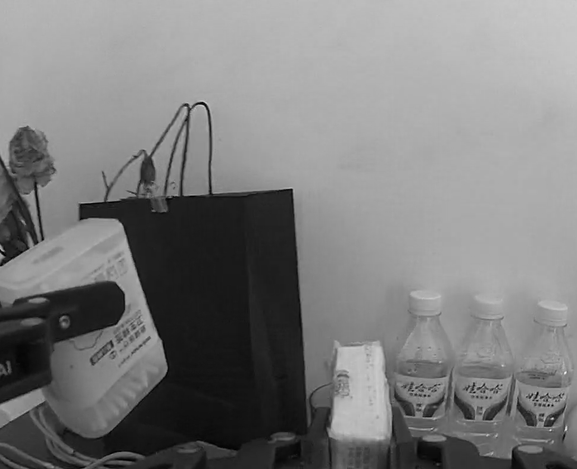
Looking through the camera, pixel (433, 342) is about 0.41 meters away.
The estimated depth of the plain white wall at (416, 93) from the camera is 0.43 meters.
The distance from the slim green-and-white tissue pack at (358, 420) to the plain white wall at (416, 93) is 0.39 meters.
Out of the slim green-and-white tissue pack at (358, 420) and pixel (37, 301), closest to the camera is the slim green-and-white tissue pack at (358, 420).
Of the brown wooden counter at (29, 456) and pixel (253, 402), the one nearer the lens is pixel (253, 402).
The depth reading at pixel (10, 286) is 0.15 meters.
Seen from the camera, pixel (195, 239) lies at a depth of 0.42 meters.
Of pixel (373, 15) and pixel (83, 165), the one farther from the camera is pixel (83, 165).
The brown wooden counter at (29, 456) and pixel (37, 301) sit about 0.52 meters from each other.
